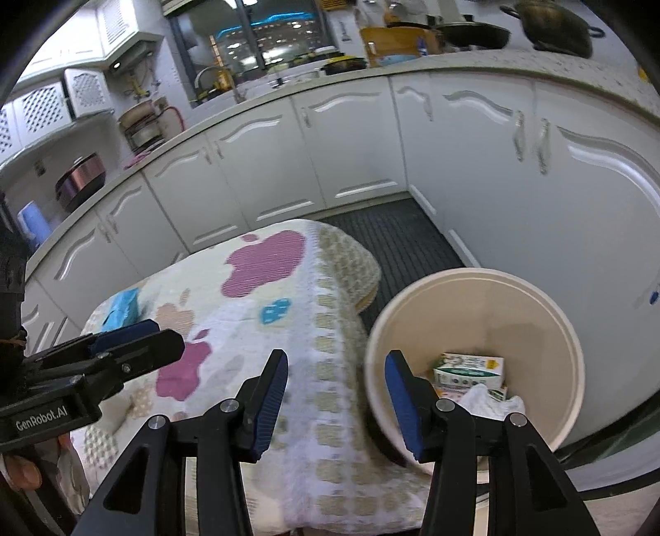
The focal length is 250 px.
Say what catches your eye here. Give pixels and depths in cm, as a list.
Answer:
- crumpled white tissue (488, 402): 31.1 cm
- green-and-white carton (468, 369): 36.1 cm
- beige bin (474, 284): 31.1 cm
- dark ribbed mat (395, 243): 107.5 cm

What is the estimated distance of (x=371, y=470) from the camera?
0.510 feet

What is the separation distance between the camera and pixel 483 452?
0.061 meters

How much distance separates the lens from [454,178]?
27.25 inches

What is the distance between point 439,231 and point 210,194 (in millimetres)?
1179

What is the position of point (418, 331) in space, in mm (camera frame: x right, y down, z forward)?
(125, 55, 353)

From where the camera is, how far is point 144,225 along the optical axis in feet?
3.382

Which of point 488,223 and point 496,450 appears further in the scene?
point 488,223

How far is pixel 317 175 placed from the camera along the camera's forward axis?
3.919ft

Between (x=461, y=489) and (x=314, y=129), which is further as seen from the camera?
(x=314, y=129)

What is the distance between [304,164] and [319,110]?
0.292 meters

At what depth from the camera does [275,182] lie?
1.202 m

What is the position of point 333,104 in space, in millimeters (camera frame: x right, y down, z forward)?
(8, -864, 933)

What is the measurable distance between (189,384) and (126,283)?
1.036 m

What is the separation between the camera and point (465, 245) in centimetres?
77.8

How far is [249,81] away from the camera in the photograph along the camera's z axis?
1154 mm

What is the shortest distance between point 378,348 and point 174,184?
140.1cm

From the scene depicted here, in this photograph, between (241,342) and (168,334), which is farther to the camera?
(241,342)
